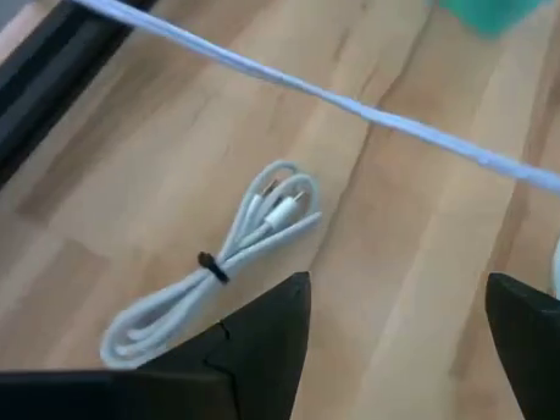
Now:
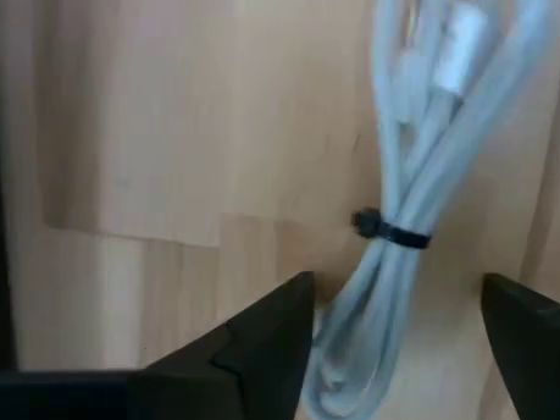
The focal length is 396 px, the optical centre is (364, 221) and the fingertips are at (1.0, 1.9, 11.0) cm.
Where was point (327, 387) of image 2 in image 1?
[123, 340]
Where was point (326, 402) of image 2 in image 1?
[118, 348]
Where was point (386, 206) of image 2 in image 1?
[219, 254]
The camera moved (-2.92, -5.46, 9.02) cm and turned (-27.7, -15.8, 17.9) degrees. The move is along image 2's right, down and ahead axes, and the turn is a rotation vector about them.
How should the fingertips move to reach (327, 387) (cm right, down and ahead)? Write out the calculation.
Match in image 1: (123, 340)
Lens distortion: small
With the camera's turn undone = (123, 340) rotated by (27.7, 15.8, -17.9) degrees = (274, 187)
Parallax in y = 187 - 387 = -200 px
Pixels from centre = 187 - 221 = -34 px
Depth = (focal length × move down - pixels from centre × move ahead) / parallax = (396 × (-5.46) - (-34) × 9.02) / (-200) = (-2162.16 - (-306.68)) / (-200) = -1855.48 / (-200) = 9.3 cm
Right of the camera = (x - centre x) × depth / focal length = (327 - 364) × 9.3 / 396 = -0.9 cm
Down from the camera = (y - centre y) × depth / focal length = (387 - 221) × 9.3 / 396 = 3.9 cm
Offset = (right, down, depth) - fingertips = (-0.9, 3.9, 9.3) - (1.0, 1.9, 11.0) = (-1.9, 2.0, -1.7) cm
Between the fingers? maybe
